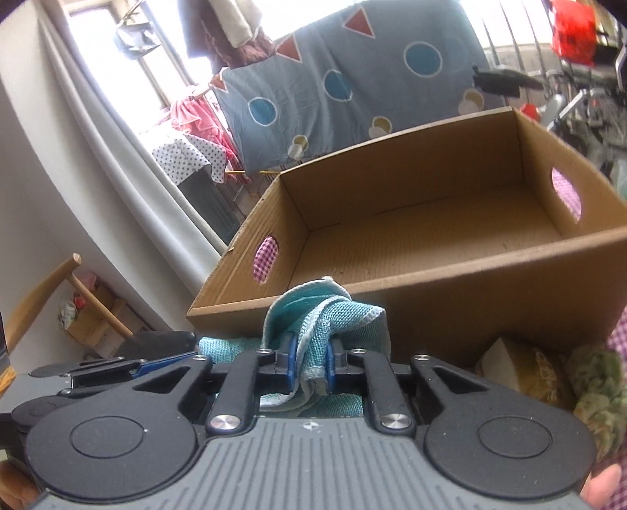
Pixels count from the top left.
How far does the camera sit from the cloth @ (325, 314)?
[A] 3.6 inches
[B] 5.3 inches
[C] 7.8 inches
[B] 5.3 inches
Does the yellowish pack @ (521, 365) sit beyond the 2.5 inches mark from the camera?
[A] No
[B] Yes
[B] Yes
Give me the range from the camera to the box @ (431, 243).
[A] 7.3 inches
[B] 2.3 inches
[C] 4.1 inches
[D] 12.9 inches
[D] 12.9 inches
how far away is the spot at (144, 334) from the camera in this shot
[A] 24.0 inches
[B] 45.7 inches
[A] 24.0 inches
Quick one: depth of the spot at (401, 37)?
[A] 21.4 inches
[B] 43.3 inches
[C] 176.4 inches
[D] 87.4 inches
[B] 43.3 inches
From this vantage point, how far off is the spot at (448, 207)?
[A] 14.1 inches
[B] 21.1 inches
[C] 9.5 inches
[A] 14.1 inches
